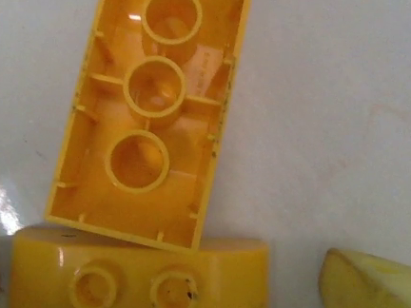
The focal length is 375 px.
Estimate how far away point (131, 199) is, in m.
0.088
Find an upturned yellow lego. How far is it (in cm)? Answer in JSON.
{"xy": [153, 89], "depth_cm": 9.0}
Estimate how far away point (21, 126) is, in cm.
10.0
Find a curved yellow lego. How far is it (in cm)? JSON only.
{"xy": [136, 302], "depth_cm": 7.6}
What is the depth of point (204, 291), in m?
0.076
